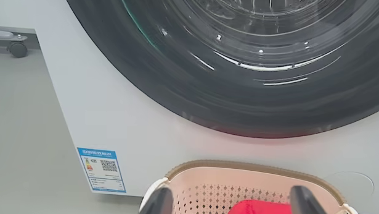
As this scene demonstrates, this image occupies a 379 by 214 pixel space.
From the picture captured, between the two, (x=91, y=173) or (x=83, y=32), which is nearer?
(x=83, y=32)

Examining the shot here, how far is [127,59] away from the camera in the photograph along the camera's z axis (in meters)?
0.36

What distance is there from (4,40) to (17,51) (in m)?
0.06

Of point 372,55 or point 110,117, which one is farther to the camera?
point 110,117

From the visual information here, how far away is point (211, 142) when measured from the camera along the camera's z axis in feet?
1.37

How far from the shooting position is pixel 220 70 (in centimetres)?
34.5

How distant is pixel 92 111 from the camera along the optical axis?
16.66 inches

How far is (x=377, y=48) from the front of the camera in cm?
28.7

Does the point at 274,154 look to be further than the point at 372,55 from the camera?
Yes

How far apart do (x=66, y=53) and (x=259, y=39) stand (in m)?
0.22

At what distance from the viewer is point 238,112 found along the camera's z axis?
0.37m

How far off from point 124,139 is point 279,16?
26.2cm

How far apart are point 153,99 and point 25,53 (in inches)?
32.03

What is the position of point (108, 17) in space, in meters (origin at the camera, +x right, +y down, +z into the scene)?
(-0.079, -0.086, 0.331)

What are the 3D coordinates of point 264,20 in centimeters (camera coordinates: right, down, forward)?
(7.9, -9.0, 33.1)

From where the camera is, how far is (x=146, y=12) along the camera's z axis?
1.093ft

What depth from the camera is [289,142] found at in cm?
39.9

